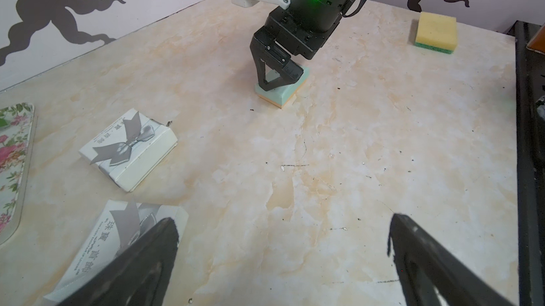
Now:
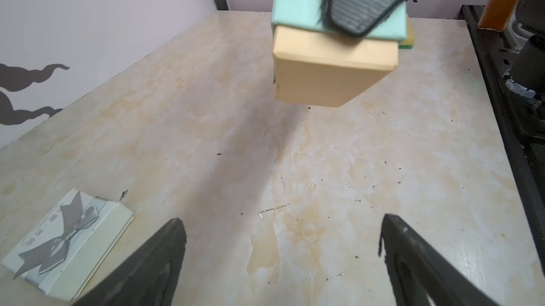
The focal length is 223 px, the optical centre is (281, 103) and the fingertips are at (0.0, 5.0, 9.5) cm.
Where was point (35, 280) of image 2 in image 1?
[107, 169]
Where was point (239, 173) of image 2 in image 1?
[267, 129]
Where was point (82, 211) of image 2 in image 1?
[141, 127]
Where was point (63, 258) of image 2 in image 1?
[128, 159]
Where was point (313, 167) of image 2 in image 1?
[334, 140]
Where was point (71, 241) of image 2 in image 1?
[133, 148]
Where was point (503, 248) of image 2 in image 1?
[489, 245]
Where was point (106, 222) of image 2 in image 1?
[159, 140]
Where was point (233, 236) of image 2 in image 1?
[257, 178]
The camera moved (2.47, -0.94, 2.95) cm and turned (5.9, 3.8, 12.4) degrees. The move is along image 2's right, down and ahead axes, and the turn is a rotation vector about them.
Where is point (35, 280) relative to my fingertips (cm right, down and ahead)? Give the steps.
Same point in image 1: (107, 169)
Lens distortion: small
Corrected for the turn = (107, 169) rotated by (-5.9, -3.8, -12.4) degrees = (96, 241)
Shift in x = 96 - 35 = 61 px
Pixels from centre = 96 - 281 = -185 px
Depth = (focal length · move right - pixels from centre · move ahead) / shift = (223 · 2.47 - (-185) · 2.95) / 61 = (550.81 - (-545.75)) / 61 = 1096.56 / 61 = 18.0 cm
Right of the camera ≈ -19.8 cm
Down from the camera ≈ 13.5 cm
From the fingertips = (right, down, depth) - fingertips = (-19.8, 13.5, 18.0) - (0.0, 5.0, 9.5) = (-19.8, 8.5, 8.5) cm
Between the fingers? no
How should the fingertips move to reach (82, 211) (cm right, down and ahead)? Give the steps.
Same point in image 1: (141, 127)
Lens distortion: small
Corrected for the turn = (141, 127) rotated by (-5.9, -3.8, -12.4) degrees = (128, 186)
Shift in x = 128 - 82 = 46 px
Pixels from centre = 128 - 281 = -153 px
Depth = (focal length · move right - pixels from centre · move ahead) / shift = (223 · 2.47 - (-153) · 2.95) / 46 = (550.81 - (-451.35)) / 46 = 1002.16 / 46 = 21.8 cm
Right of the camera ≈ -19.5 cm
Down from the camera ≈ 9.9 cm
From the fingertips = (right, down, depth) - fingertips = (-19.5, 9.9, 21.8) - (0.0, 5.0, 9.5) = (-19.5, 4.9, 12.3) cm
Between the fingers? no
